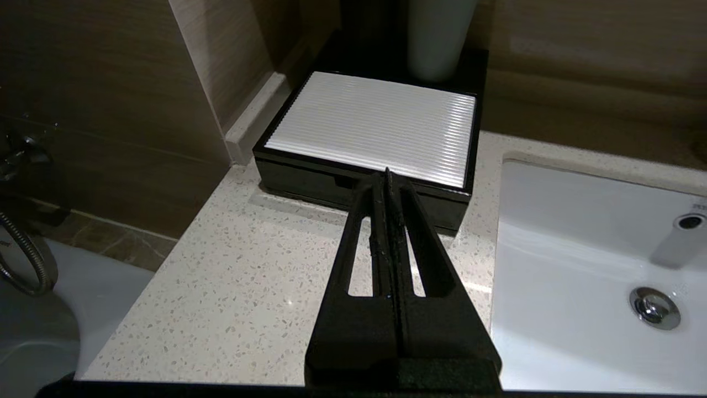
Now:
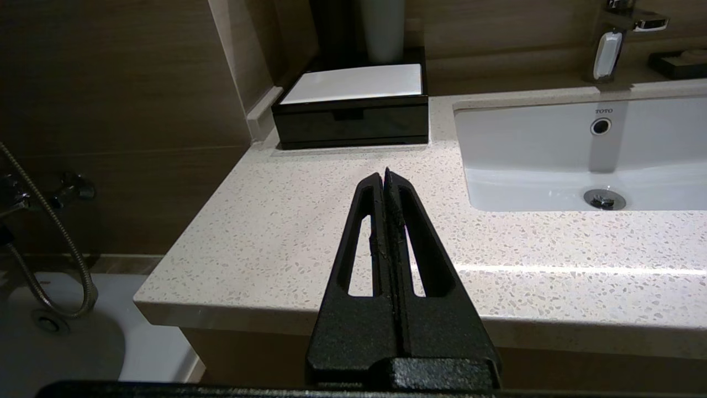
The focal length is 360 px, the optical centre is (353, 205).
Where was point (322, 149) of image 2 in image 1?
[316, 207]
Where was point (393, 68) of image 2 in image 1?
[436, 98]
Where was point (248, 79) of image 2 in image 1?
[231, 83]
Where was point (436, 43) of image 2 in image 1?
[507, 49]
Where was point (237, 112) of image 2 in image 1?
[210, 129]
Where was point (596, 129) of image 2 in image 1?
[682, 224]
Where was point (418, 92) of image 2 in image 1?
[461, 177]
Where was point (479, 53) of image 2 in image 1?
[561, 74]
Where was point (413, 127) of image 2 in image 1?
[442, 217]
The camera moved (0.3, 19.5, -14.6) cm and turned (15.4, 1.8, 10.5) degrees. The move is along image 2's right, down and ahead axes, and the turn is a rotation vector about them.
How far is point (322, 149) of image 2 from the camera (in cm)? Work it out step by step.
In image 1: (316, 207)
Lens distortion: small
With the camera's turn undone = (316, 207) rotated by (-15.4, -1.8, -10.5) degrees = (313, 314)
Shift in y = 314 − 149 = 165 px
Pixels from centre = 314 − 205 = 109 px
Depth = (focal length × move down − pixels from centre × move ahead) ÷ shift = (360 × 19.5 − 109 × (-14.6)) ÷ 165 = (7020 − (-1591.4)) ÷ 165 = 8611.4 ÷ 165 = 52.2 cm
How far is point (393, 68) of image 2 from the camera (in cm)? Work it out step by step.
In image 1: (436, 98)
Lens distortion: small
With the camera's turn undone = (436, 98) rotated by (-15.4, -1.8, -10.5) degrees = (409, 186)
Shift in y = 186 − 68 = 118 px
Pixels from centre = 186 − 205 = -19 px
Depth = (focal length × move down − pixels from centre × move ahead) ÷ shift = (360 × 19.5 − (-19) × (-14.6)) ÷ 118 = (7020 − 277.4) ÷ 118 = 6742.6 ÷ 118 = 57.1 cm
